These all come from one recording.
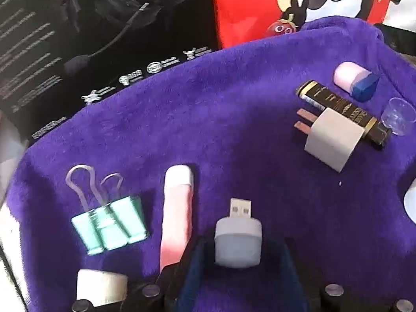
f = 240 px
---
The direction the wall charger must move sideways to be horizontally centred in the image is left.
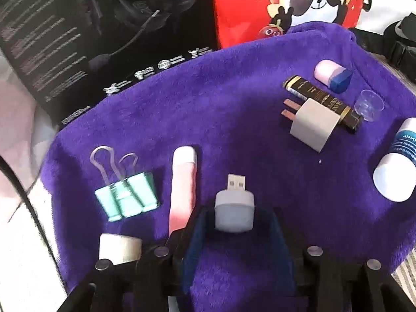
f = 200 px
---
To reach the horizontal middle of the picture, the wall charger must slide left.
